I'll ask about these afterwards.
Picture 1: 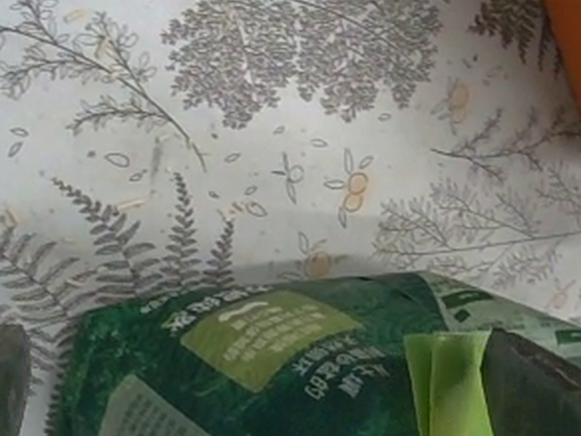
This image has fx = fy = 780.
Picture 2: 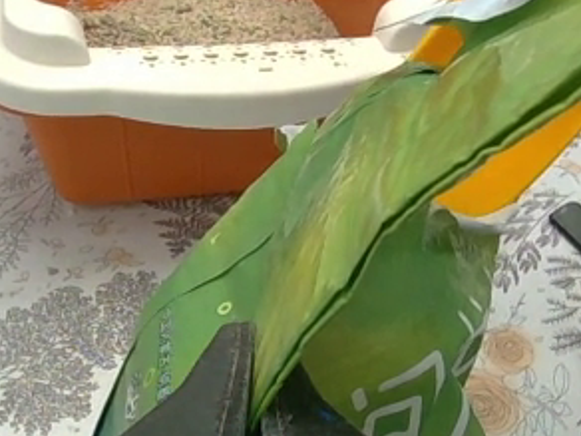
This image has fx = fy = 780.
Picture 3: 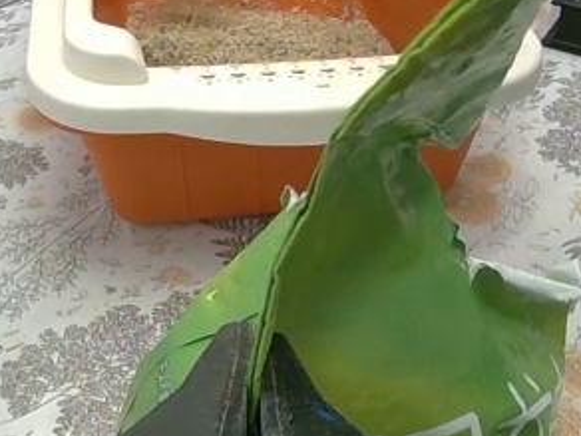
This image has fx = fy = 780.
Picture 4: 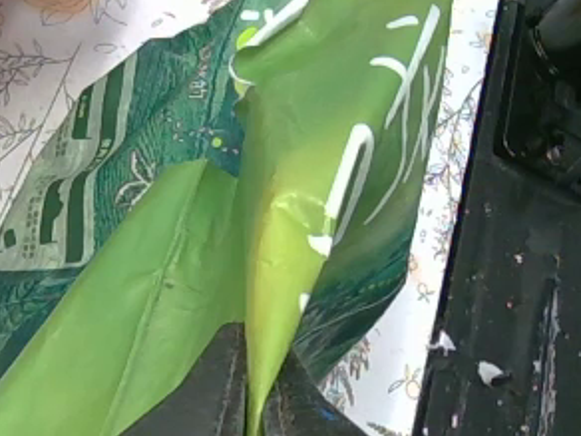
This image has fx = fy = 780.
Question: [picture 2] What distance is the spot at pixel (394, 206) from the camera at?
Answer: 10.2 cm.

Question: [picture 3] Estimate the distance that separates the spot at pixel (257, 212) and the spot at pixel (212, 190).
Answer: 3.8 cm.

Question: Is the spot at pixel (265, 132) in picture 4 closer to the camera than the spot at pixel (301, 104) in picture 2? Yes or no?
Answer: Yes.

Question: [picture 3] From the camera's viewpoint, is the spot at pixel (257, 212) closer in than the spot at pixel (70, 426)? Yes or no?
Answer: No.

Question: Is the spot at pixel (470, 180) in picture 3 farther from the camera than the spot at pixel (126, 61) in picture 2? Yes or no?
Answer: Yes.

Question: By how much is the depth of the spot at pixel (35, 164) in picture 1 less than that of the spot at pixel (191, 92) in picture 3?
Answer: 15.5 cm.

